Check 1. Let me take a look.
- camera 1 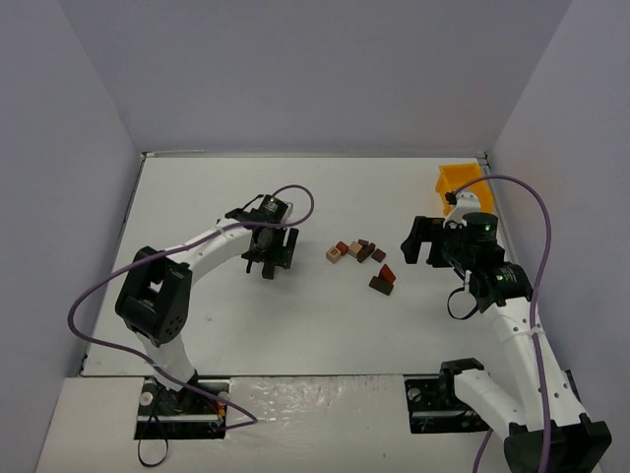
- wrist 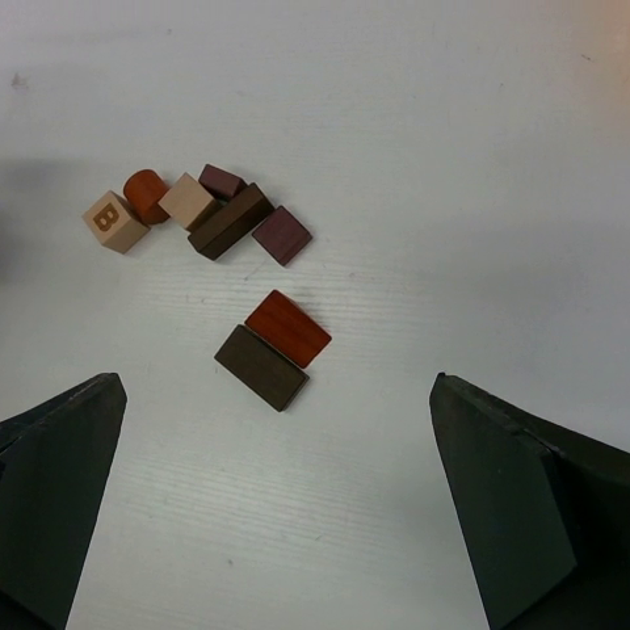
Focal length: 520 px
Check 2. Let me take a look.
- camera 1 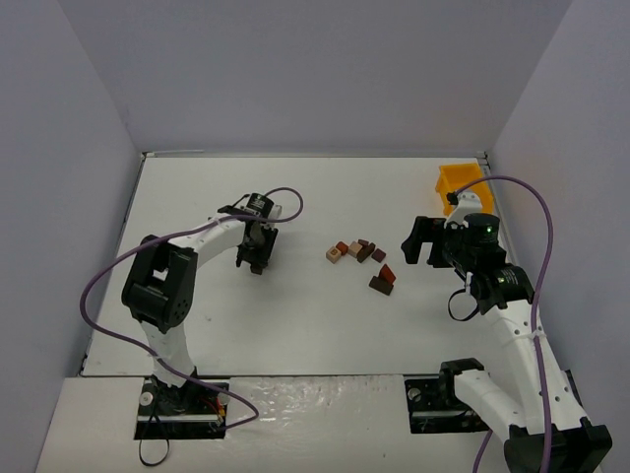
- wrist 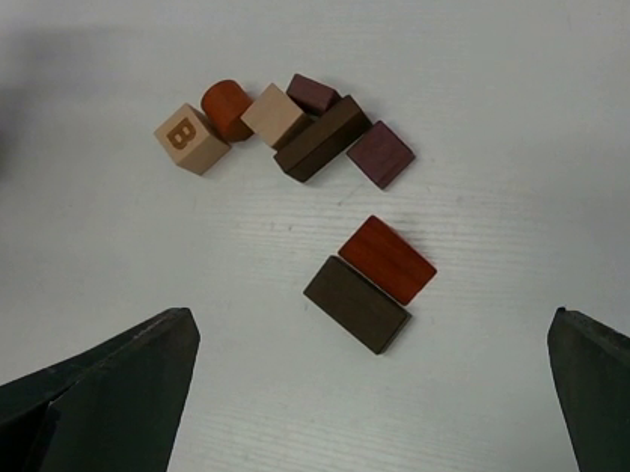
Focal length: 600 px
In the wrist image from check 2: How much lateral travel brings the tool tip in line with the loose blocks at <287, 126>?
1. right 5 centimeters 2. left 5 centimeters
2

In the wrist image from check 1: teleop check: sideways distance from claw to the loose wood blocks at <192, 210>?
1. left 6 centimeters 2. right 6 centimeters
1

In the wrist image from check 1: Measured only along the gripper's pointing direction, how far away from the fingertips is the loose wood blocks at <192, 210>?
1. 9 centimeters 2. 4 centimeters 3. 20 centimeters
3

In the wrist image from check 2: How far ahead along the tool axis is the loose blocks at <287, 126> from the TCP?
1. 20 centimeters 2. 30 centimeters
1

